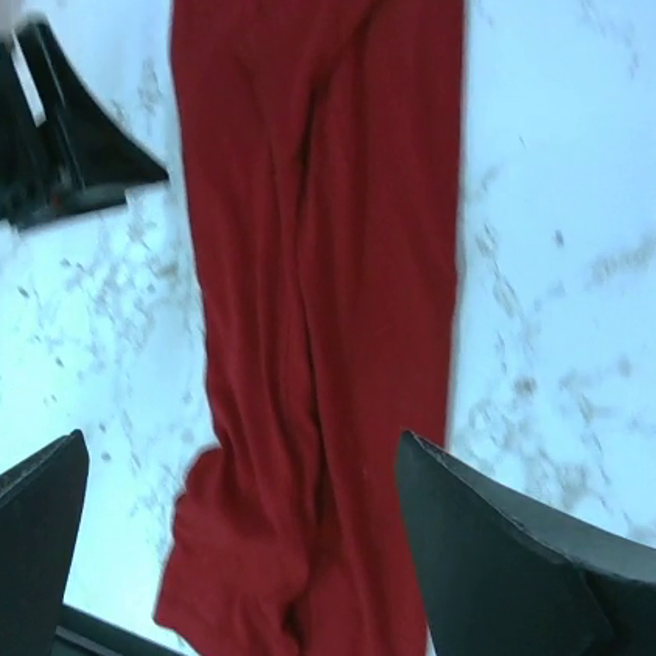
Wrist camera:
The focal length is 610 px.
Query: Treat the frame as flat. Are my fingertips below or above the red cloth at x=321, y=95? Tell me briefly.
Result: The fingertips appear below the red cloth at x=321, y=95 in the frame.
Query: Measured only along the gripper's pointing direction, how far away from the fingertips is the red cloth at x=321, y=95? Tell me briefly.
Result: The red cloth is 331 mm ahead.
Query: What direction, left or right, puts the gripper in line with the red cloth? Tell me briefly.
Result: The red cloth? right.
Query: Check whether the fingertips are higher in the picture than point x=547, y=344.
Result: No.
